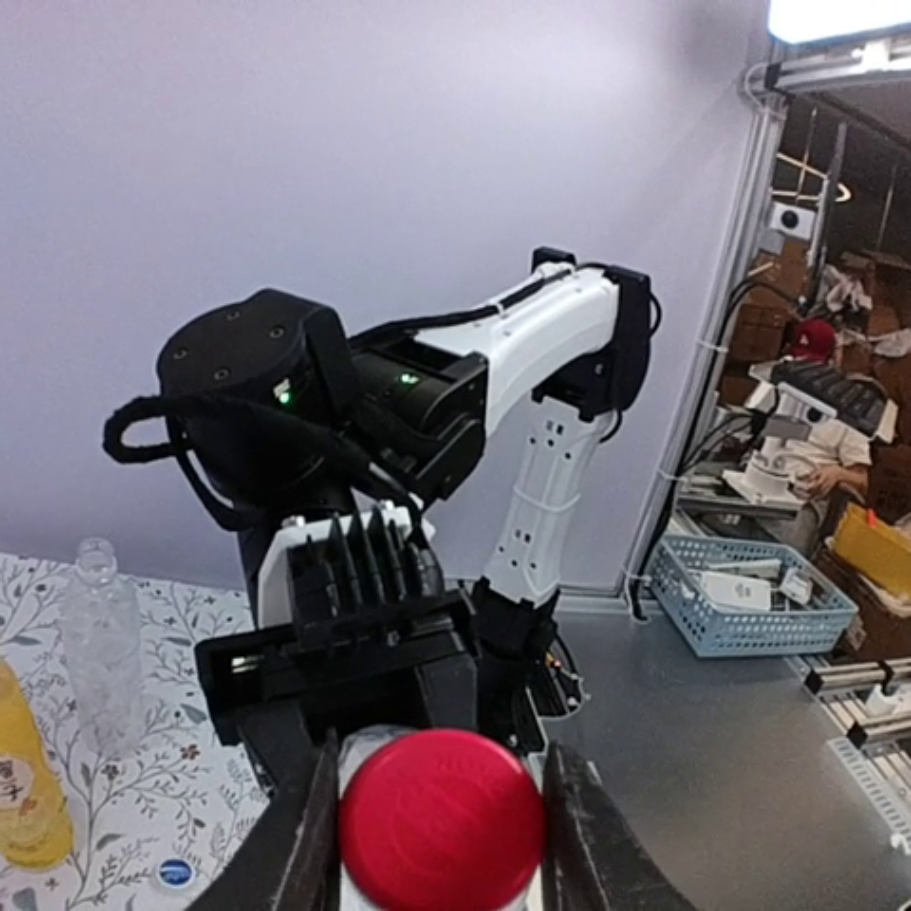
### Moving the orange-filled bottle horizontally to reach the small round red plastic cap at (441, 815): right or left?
Right

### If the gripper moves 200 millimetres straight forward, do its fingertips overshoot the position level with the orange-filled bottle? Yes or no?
Yes

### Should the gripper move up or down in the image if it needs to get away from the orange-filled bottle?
Up

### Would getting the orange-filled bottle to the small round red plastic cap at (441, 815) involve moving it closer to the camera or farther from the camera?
Closer

